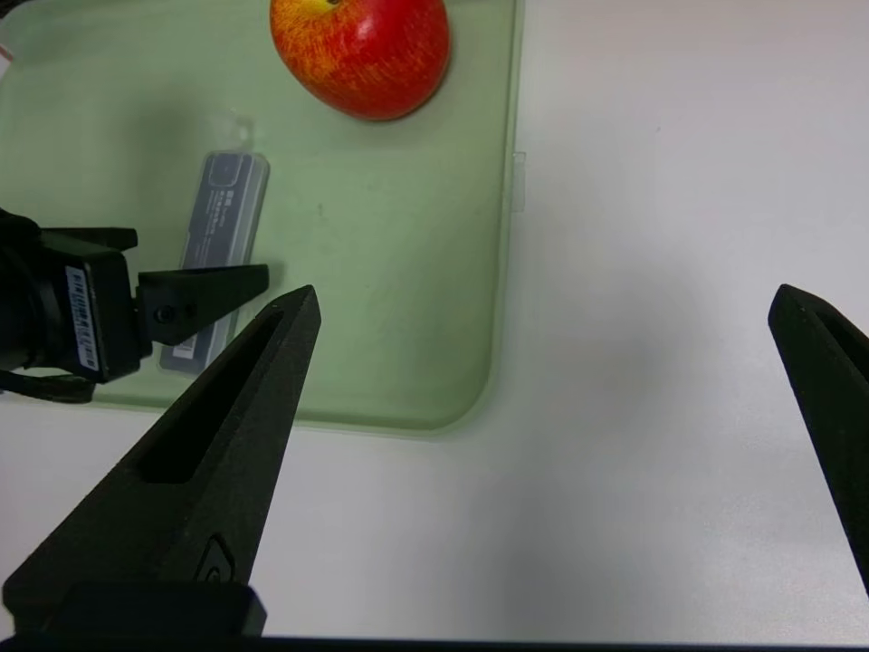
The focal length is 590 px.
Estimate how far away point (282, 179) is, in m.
0.327
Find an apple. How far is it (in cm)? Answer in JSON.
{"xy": [360, 51], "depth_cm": 25.0}
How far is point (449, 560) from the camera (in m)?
0.266
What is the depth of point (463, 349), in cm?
28.0
